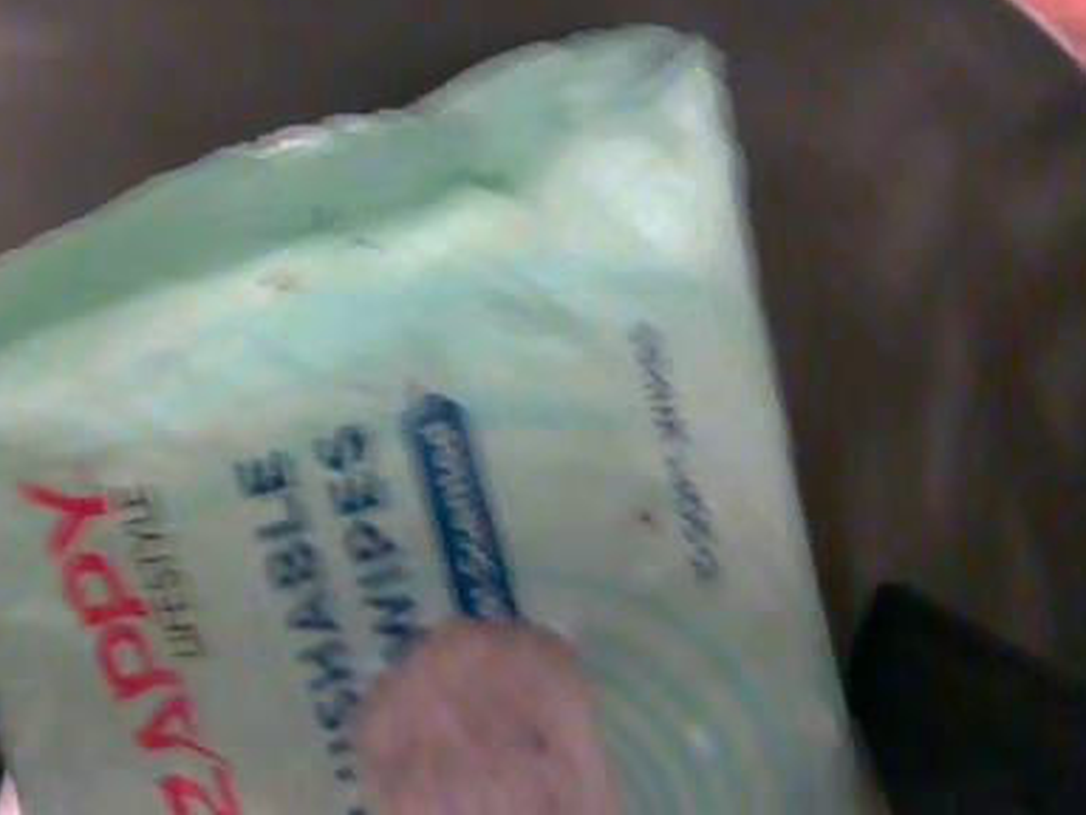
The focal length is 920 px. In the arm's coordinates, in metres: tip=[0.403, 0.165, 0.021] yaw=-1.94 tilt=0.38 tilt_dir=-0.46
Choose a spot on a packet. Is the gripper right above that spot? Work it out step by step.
Packet: at (346, 403)
Spot straight below the gripper: (422, 632)
Gap right in the picture ~ -0.007 m
Gap up in the picture ~ 0.027 m
Picture right, in the arm's axes = (cos(yaw), sin(yaw)) = (cos(-1.94), sin(-1.94)) = (-0.361, -0.933)
Picture up, in the arm's axes = (-sin(yaw), cos(yaw)) = (0.933, -0.361)
Move = gap right * picture right + gap up * picture up = -0.007 * (-0.361, -0.933) + 0.027 * (0.933, -0.361) = (0.028, -0.003) m
Goal = tip + move = (0.403, 0.165) + (0.028, -0.003) = (0.431, 0.162) m
Distance to move = sqrt(0.028**2 + (-0.003)**2) = 0.028 m
Lined up (within 0.02 m)? 0.028 >= 0.02, so no
